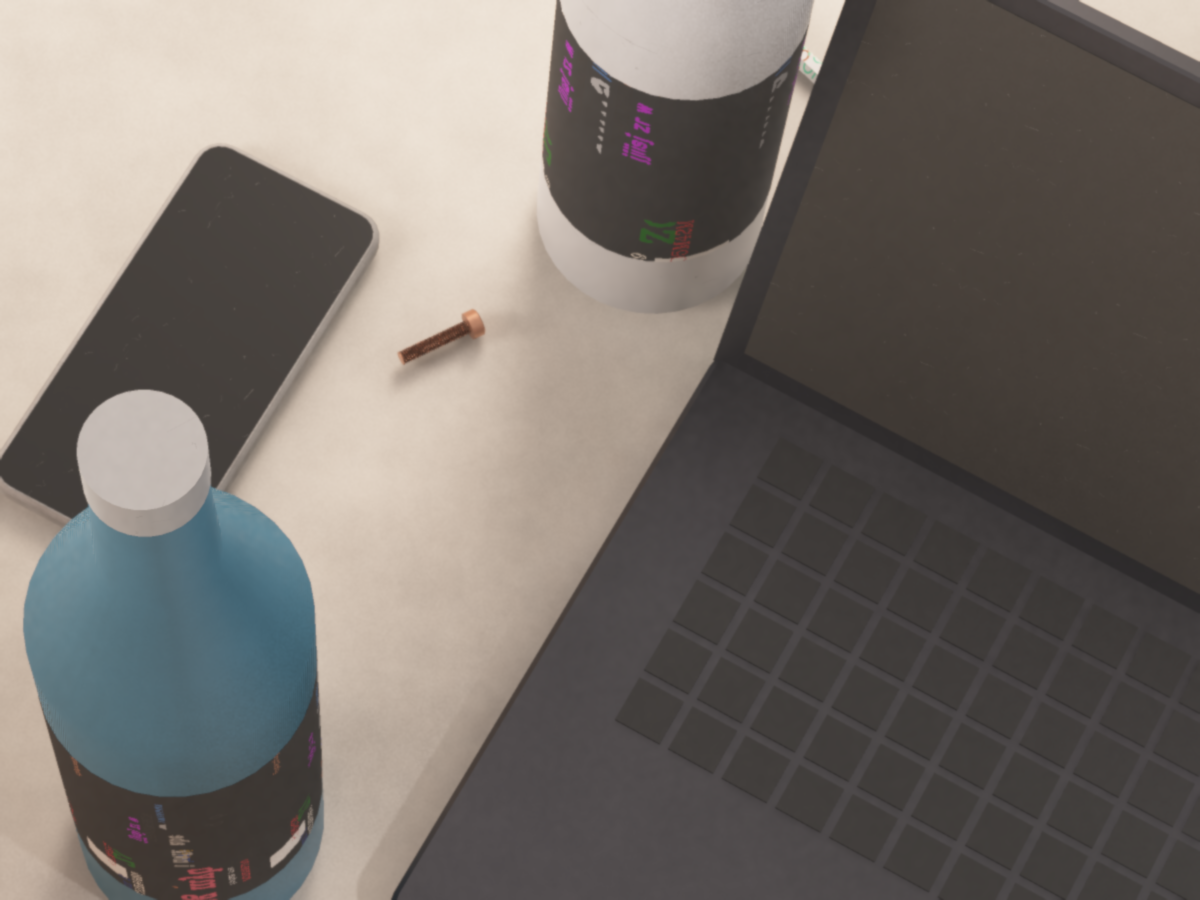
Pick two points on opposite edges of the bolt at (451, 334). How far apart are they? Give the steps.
True size ≈ 3.0 cm
Edges: (400, 360), (481, 320)
Apparent size = √((481 - 400)² + (360 - 320)²) = 90 px
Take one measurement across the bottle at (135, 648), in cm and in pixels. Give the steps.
True size ≈ 7.5 cm
Edges: (26, 653), (316, 640)
Apparent size = √((316 - 26)² + (653 - 640)²) = 290 px
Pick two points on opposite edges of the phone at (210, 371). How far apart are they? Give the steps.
True size ≈ 7.0 cm
Edges: (100, 299), (275, 414)
Apparent size = √((275 - 100)² + (414 - 299)²) = 209 px
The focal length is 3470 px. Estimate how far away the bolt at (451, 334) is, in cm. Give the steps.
Depth = focal length × true size / apparent size = 3470 × 3.0 / 90 = 115.7 cm
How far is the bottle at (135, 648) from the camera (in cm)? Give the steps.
Depth = focal length × true size / apparent size = 3470 × 7.5 / 290 = 89.7 cm
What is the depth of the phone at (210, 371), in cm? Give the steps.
Depth = focal length × true size / apparent size = 3470 × 7.0 / 209 = 116.2 cm
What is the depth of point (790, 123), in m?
1.183
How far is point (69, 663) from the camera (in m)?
0.881
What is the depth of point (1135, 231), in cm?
101.4
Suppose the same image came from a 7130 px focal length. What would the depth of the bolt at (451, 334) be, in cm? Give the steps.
Depth = focal length × true size / apparent size = 7130 × 3.0 / 90 = 237.7 cm
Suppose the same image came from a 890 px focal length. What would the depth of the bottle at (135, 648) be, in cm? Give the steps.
Depth = focal length × true size / apparent size = 890 × 7.5 / 290 = 23.0 cm
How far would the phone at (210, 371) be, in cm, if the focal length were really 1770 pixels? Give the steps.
Depth = focal length × true size / apparent size = 1770 × 7.0 / 209 = 59.3 cm
